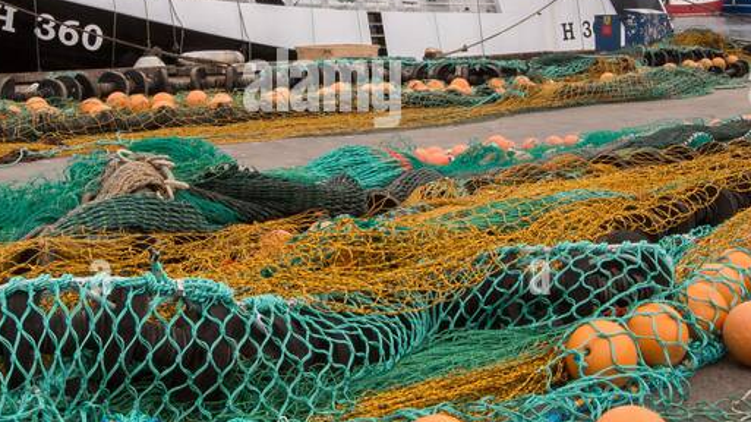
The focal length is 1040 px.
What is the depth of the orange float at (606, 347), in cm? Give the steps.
Opposite edges: (564, 347), (638, 347)
Real span: about 21.3 cm
Span in the image = 638 - 564 = 74 px
Distance from the camera = focal length * real span / span in the image = 1040 * 21.3 / 74 = 299.4 cm
